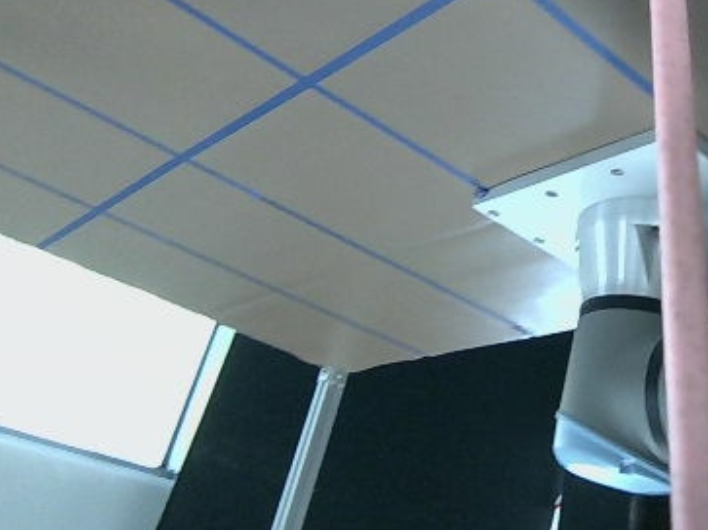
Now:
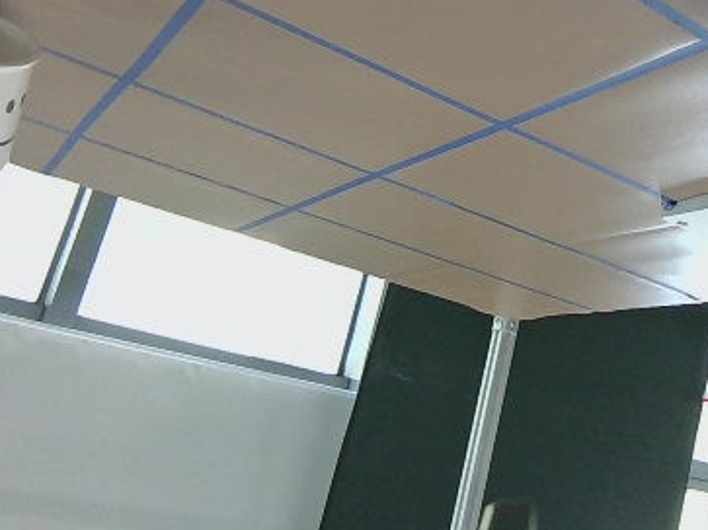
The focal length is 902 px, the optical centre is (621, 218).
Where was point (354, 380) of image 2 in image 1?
[176, 472]
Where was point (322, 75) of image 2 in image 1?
[119, 11]
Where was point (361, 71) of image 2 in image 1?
[158, 4]
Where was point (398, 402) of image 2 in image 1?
[222, 491]
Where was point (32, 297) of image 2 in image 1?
out of view
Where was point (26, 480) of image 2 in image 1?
out of view
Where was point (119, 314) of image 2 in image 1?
out of view
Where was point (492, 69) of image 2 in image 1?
[289, 2]
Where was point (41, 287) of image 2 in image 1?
out of view
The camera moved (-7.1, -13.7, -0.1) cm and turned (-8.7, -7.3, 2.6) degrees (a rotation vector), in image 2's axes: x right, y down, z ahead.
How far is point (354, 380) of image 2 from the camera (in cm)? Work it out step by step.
Same point in image 1: (176, 472)
Lens distortion: small
With the camera's turn undone = (176, 472) rotated by (8.7, 7.3, -2.6) degrees = (330, 336)
Disparity in y = 336 − 380 = -44 px
Pixels from centre = 336 − 218 = 118 px
Depth = (focal length × move down − pixels from centre × move ahead) ÷ disparity = (902 × (-13.7) − 118 × (-0.1)) ÷ (-44) = (-12357.4 − (-11.8)) ÷ (-44) = -12345.6 ÷ (-44) = 280.6 cm
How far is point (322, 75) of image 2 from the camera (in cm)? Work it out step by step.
Same point in image 1: (119, 11)
Lens distortion: small
With the camera's turn undone = (119, 11) rotated by (8.7, 7.3, -2.6) degrees = (231, -101)
Disparity in y = -101 − 75 = -176 px
Pixels from centre = -101 − 218 = -319 px
Depth = (focal length × move down − pixels from centre × move ahead) ÷ disparity = (902 × (-13.7) − (-319) × (-0.1)) ÷ (-176) = (-12357.4 − 31.9) ÷ (-176) = -12389.3 ÷ (-176) = 70.4 cm
